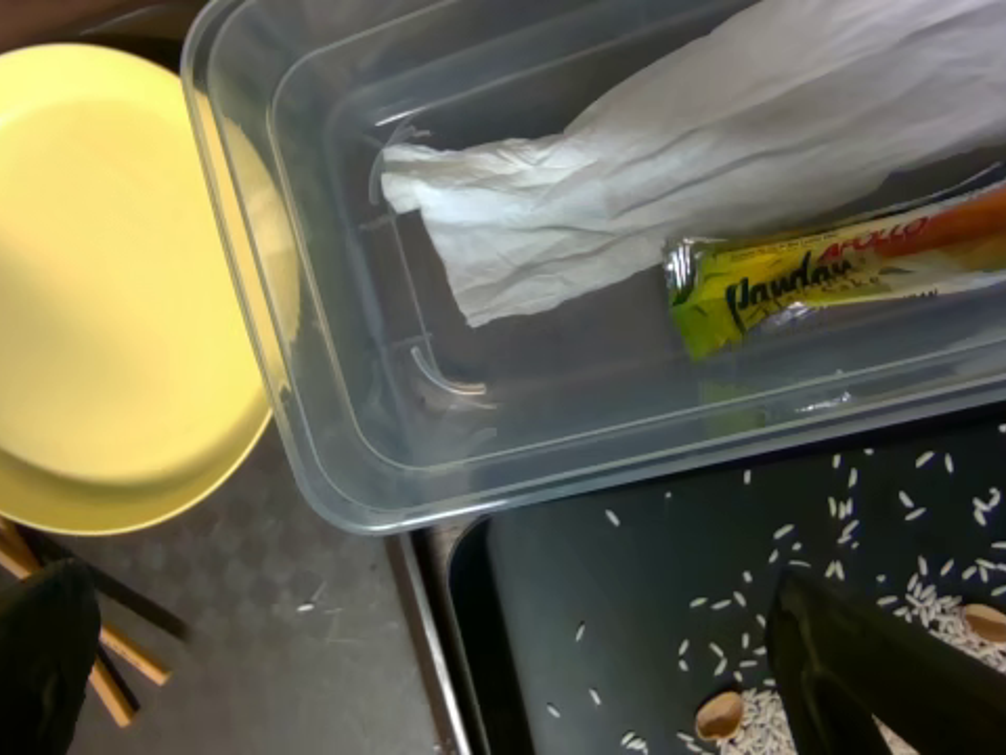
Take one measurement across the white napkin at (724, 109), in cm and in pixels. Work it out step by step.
Physical span ≈ 6.4 cm
Edges: (699, 40), (769, 227)
Span in pixels = √((769 - 699)² + (227 - 40)²) = 200 px
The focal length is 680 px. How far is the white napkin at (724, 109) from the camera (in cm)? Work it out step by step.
Depth = focal length × physical span / span in pixels = 680 × 6.4 / 200 = 21.8 cm
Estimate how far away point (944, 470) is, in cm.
23.4
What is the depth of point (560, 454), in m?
0.17
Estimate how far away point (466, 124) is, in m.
0.25
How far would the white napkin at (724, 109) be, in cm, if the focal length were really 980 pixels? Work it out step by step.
Depth = focal length × physical span / span in pixels = 980 × 6.4 / 200 = 31.4 cm
